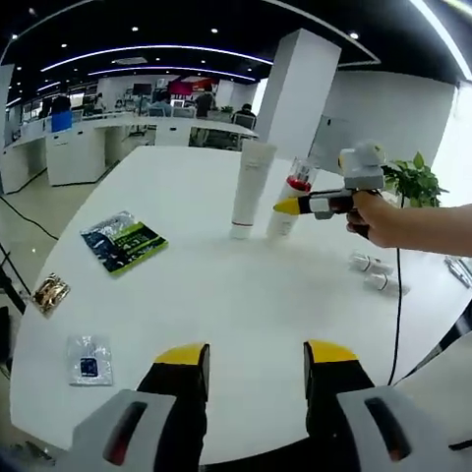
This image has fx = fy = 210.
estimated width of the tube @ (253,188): 5 centimeters
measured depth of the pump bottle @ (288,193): 34 centimeters
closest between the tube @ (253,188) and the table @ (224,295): the table
